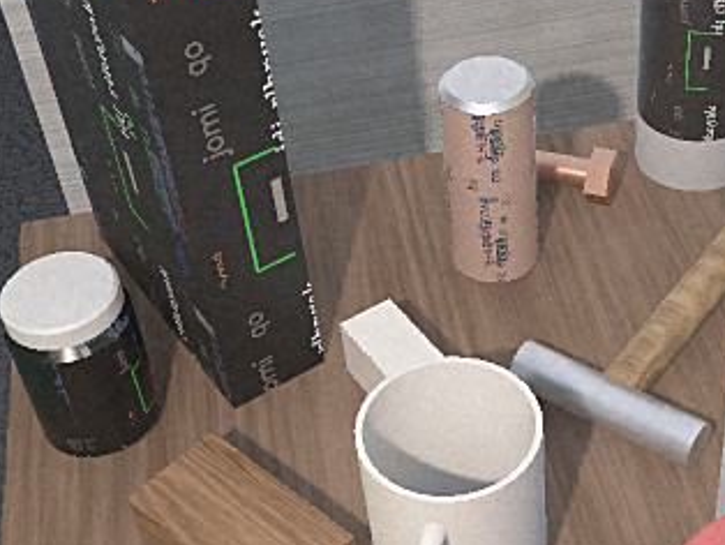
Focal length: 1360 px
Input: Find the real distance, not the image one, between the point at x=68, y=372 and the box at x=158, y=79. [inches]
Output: ~6.7 inches
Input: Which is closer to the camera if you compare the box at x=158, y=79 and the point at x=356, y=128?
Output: I'd say the box at x=158, y=79.
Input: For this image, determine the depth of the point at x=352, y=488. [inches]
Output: About 28.2 inches from the camera.
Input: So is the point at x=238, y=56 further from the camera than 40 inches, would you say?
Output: No
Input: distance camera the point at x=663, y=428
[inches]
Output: About 27.1 inches.
